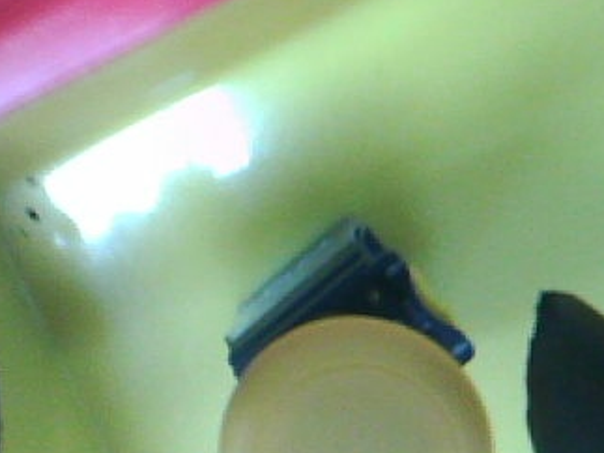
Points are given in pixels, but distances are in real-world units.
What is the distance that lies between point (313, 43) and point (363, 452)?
9.5 centimetres

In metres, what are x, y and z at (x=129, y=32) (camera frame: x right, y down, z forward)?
(-0.032, -0.036, 0.168)

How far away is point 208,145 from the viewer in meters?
0.202

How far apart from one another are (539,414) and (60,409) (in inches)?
4.79

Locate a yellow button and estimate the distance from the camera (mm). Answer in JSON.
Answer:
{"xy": [356, 450], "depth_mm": 134}

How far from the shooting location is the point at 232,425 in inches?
5.29

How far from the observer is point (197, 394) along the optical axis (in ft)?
0.694

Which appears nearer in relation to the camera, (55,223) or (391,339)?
(391,339)

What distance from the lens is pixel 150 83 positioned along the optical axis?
7.35 inches

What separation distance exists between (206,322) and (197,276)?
0.011 m

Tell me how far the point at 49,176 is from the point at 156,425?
61mm

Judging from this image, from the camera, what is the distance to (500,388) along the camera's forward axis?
8.31 inches

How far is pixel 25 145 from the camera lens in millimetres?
186

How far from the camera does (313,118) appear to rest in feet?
0.659

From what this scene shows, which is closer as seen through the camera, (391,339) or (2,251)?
(391,339)

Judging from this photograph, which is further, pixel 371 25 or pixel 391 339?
pixel 371 25

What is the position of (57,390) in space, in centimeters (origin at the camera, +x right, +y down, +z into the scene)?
(-5.4, 3.6, 20.7)

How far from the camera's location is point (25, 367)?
0.198 metres
